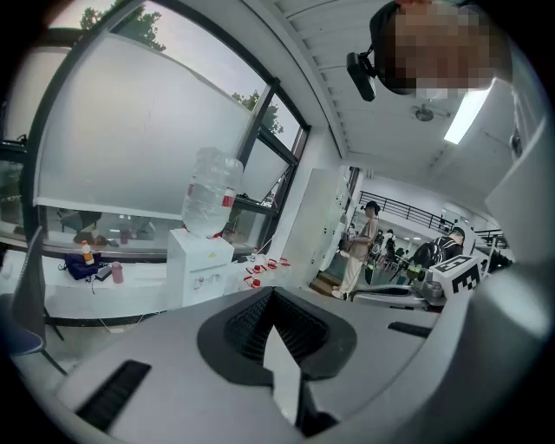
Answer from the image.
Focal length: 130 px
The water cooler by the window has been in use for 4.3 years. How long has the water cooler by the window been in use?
The water cooler has been in use for 4.3 years.

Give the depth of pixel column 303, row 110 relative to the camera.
1.59 m.

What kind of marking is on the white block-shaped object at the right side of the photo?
It has a black and white square pattern, like a printed visual marker.

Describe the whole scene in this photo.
This is a wide fisheye view of a bright indoor room with large dark-framed windows on the left and a white ceiling with a bright light. A grey device with a dark ribbed part fills the foreground, and a white water cooler stands by the windows. Several people are on the right, including one close to the camera whose face is pixelated.

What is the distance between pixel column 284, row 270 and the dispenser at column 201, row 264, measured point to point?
1.16 m.

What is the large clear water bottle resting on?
It is resting on top of a white water dispenser.

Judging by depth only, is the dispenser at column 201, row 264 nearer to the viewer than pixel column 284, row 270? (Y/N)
Y.

